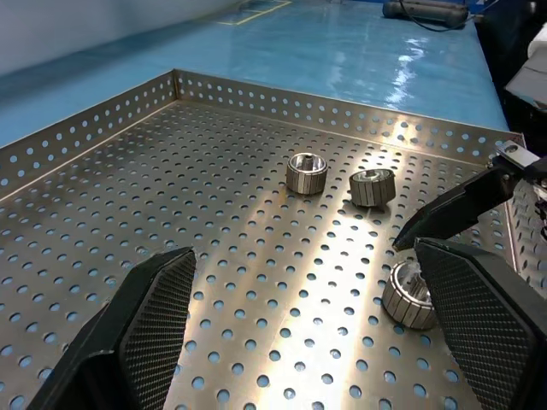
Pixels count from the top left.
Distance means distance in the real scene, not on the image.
the spot at (431, 129) ↔ the spot at (230, 166) distance - 21 cm
range the rollers seen at (307, 172) to the spot at (379, 160) - 10 cm
which farther the spot at (230, 166) vs the rollers seen at (307, 172) - the spot at (230, 166)
larger camera distance the spot at (369, 249) or the spot at (379, 160) - the spot at (379, 160)
the spot at (324, 124) distance to camera - 38 cm
the spot at (282, 148) or the spot at (520, 335) in front - the spot at (520, 335)
